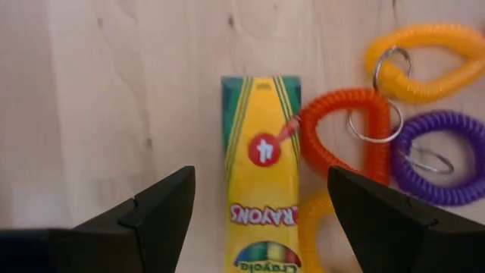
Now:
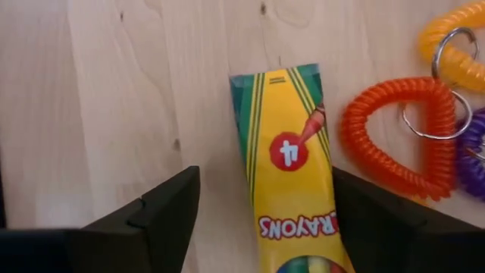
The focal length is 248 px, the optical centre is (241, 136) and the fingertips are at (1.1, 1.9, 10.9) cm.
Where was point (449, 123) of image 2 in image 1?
[385, 129]
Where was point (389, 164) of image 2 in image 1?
[335, 162]
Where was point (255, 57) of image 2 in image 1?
[222, 64]
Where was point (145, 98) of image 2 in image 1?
[121, 100]
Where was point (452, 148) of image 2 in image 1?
[386, 150]
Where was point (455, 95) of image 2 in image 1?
[391, 104]
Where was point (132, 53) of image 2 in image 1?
[109, 56]
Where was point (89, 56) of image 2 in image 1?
[68, 57]
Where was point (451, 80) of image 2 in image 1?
[388, 91]
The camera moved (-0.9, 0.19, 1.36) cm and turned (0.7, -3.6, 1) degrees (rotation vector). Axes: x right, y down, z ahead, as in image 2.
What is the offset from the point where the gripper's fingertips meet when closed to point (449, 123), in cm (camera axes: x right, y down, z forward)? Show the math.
Match in image 1: (385, 129)
Lens distortion: small
Without the rotation = (385, 129) rotated by (-0.7, 3.6, -1) degrees = (406, 129)
Shift in x = 406 - 449 = -43 px
Pixels from centre = 406 - 241 = 165 px
Depth = (focal length × move right - pixels from centre × move ahead) / shift = (248 × (-0.9) - 165 × 1.36) / (-43) = (-223.2 - 224.4) / (-43) = -447.6 / (-43) = 10.4 cm
Right of the camera ≈ 8.9 cm
Down from the camera ≈ -0.5 cm
From the fingertips = (right, down, depth) - fingertips = (8.9, -0.5, 10.4) - (1.1, 1.9, 10.9) = (7.8, -2.4, -0.5) cm
Between the fingers? no
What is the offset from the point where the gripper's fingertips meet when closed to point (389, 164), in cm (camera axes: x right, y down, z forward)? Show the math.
Match in image 1: (335, 162)
Lens distortion: small
Without the rotation = (335, 162) rotated by (-0.7, 3.6, -1) degrees = (354, 164)
Shift in x = 354 - 389 = -35 px
Pixels from centre = 354 - 241 = 113 px
Depth = (focal length × move right - pixels from centre × move ahead) / shift = (248 × (-0.9) - 113 × 1.36) / (-35) = (-223.2 - 153.68) / (-35) = -376.88 / (-35) = 10.8 cm
Right of the camera ≈ 6.6 cm
Down from the camera ≈ 1.2 cm
From the fingertips = (right, down, depth) - fingertips = (6.6, 1.2, 10.8) - (1.1, 1.9, 10.9) = (5.5, -0.7, -0.1) cm
Between the fingers? no
